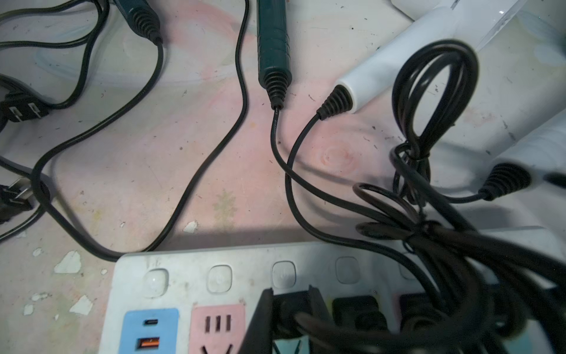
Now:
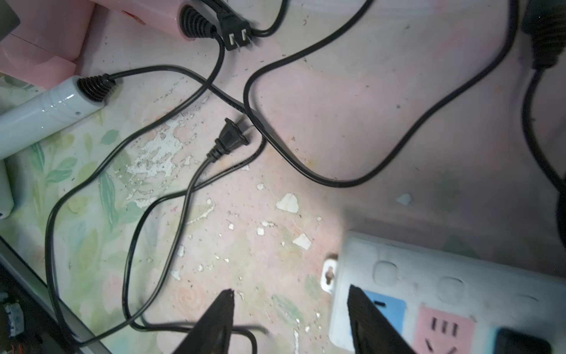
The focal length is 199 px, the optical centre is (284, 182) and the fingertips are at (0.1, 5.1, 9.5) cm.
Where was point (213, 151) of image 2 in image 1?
out of view
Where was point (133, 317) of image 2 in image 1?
out of view
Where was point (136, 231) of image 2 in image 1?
out of view
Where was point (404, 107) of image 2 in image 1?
[185, 148]
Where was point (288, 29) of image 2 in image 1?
[87, 101]
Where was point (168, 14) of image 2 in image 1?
out of view
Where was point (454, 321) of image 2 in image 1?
[226, 312]
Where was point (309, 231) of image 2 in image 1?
[91, 291]
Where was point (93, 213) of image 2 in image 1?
out of view
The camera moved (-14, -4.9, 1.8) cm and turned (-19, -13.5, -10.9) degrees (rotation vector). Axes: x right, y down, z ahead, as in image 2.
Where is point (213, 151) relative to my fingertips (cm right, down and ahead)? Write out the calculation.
Same point in image 1: out of view, so can't triangulate
Depth by eye ≈ 19.5 cm
Right of the camera ≈ -7.0 cm
Down from the camera ≈ -2.8 cm
Offset = (right, down, depth) - fingertips = (-7.0, -2.8, 19.5) - (0.1, 5.1, 9.5) = (-7.1, -7.9, 10.0) cm
Between the fingers? no
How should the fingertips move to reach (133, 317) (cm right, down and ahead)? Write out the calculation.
Same point in image 1: out of view, so can't triangulate
Depth by eye ≈ 20.8 cm
Right of the camera ≈ -15.9 cm
Down from the camera ≈ 13.2 cm
Offset = (right, down, depth) - fingertips = (-15.9, 13.2, 20.8) - (0.1, 5.1, 9.5) = (-16.0, 8.1, 11.3) cm
Between the fingers? no
